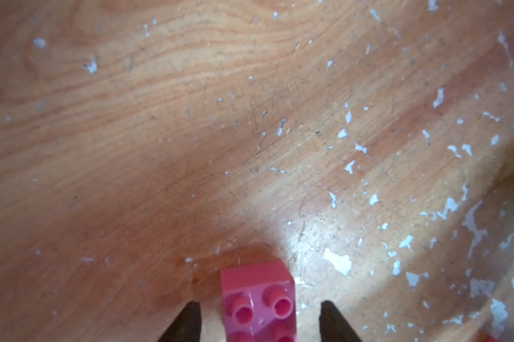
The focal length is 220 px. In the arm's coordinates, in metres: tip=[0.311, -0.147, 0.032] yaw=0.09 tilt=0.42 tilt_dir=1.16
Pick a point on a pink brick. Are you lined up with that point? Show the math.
Pink brick: pixel (258, 287)
Where the gripper would land: (258, 312)
Error right in the picture: about 0.000 m
Error up in the picture: about 0.011 m
Picture right, in the arm's axes = (cos(yaw), sin(yaw)) = (cos(0.09), sin(0.09)) = (0.996, 0.090)
Picture up, in the arm's axes = (-sin(yaw), cos(yaw)) = (-0.090, 0.996)
Move = error right * picture right + error up * picture up = 0.000 * (0.996, 0.090) + 0.011 * (-0.090, 0.996) = (-0.001, 0.011) m
Goal = tip + move = (0.311, -0.147) + (-0.001, 0.011) = (0.310, -0.136) m
Length of the move = sqrt((-0.001)^2 + 0.011^2) = 0.011 m
Lined up (within 0.02 m)? 0.011 < 0.02, so yes
